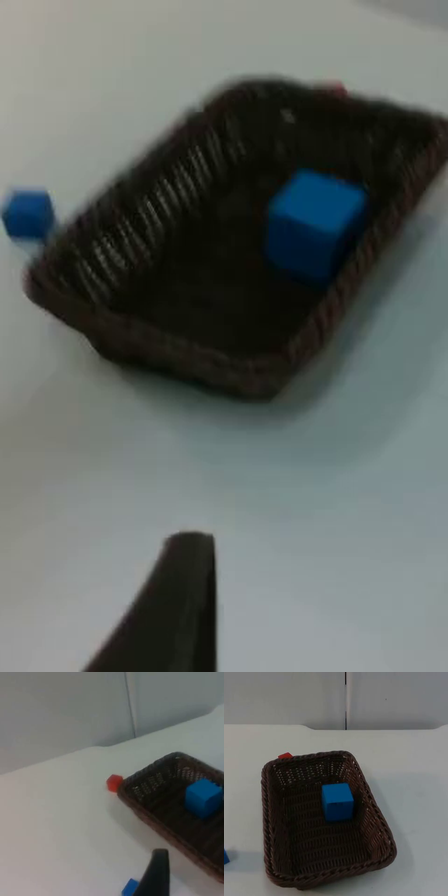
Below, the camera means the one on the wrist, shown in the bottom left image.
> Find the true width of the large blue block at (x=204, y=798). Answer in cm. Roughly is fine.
8
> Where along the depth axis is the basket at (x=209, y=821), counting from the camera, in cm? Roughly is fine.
55
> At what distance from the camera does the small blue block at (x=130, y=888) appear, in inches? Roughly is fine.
17
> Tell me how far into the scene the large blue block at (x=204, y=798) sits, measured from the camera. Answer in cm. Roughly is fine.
52
